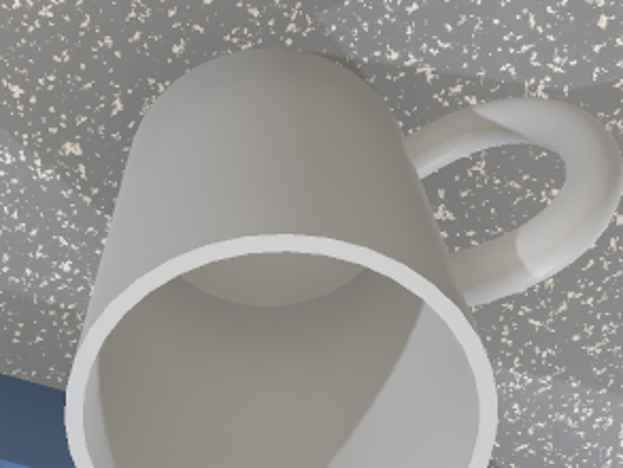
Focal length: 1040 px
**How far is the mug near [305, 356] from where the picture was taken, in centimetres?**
Roughly 25.5 centimetres from the viewpoint.

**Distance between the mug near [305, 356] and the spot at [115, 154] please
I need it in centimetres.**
roughly 6.9 centimetres

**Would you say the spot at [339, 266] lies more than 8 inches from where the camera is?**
Yep.

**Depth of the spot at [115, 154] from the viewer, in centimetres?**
26.0 centimetres.

